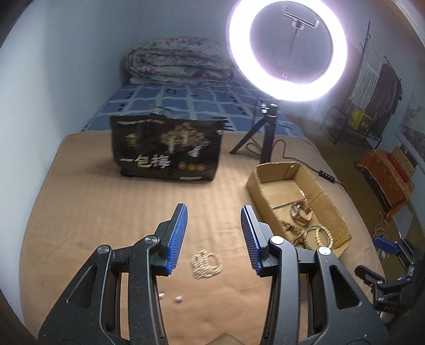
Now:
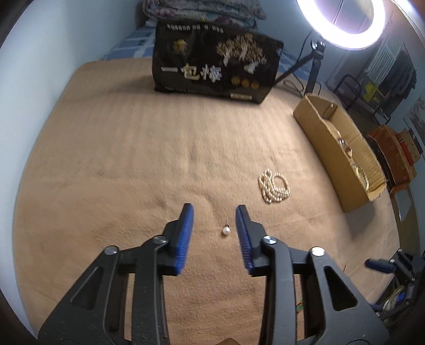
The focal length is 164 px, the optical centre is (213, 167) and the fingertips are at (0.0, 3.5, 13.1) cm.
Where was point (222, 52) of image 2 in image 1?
[166, 142]
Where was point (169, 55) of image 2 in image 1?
[124, 147]
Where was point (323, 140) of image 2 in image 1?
[267, 215]
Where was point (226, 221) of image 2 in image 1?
[162, 289]
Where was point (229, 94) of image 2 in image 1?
[179, 177]
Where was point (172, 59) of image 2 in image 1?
[126, 150]
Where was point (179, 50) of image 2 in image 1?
[131, 143]
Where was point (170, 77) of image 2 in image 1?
[128, 165]
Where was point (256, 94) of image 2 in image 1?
[205, 174]
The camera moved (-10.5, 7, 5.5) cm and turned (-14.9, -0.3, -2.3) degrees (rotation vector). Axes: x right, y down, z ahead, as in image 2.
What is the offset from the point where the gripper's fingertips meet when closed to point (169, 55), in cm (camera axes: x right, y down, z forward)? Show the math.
In image 1: (124, 147)
Lens distortion: too large to triangulate
Depth ~ 23.1 cm
Right of the camera ~ -7.7 cm
Down from the camera ~ -19.6 cm
Offset = (right, down, depth) - fingertips = (-7.7, -19.6, 23.1) - (0.0, 3.5, 13.1) = (-7.7, -23.1, 10.0) cm
Between the fingers? no
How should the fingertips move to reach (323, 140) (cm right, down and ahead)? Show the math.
In image 1: (267, 215)
Lens distortion: too large to triangulate
Depth ~ 26.0 cm
Right of the camera ~ 21.1 cm
Down from the camera ~ -5.2 cm
Offset = (right, down, depth) - fingertips = (21.1, -5.2, 26.0) - (0.0, 3.5, 13.1) = (21.1, -8.7, 12.9) cm
Between the fingers? no
